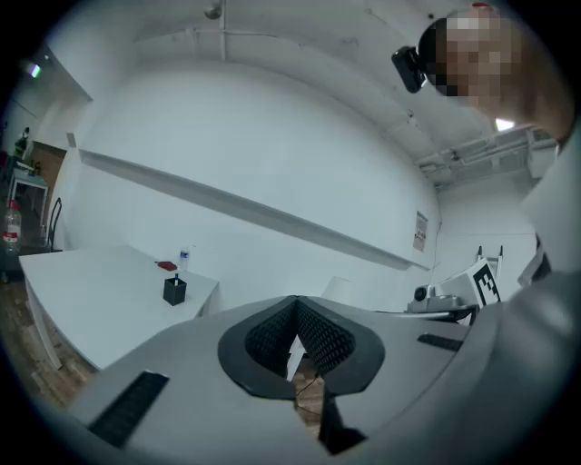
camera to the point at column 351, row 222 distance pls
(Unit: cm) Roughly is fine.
110cm or so.

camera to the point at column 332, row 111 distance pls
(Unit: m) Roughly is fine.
Its depth is about 1.08m.

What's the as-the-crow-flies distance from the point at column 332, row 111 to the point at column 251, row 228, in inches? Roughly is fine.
I get 54in.

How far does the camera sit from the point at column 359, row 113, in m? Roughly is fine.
1.19m or so.

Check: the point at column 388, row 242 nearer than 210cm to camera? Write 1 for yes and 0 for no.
1

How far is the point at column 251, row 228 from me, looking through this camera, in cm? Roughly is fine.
The camera is 102cm from the point at column 251, row 228.

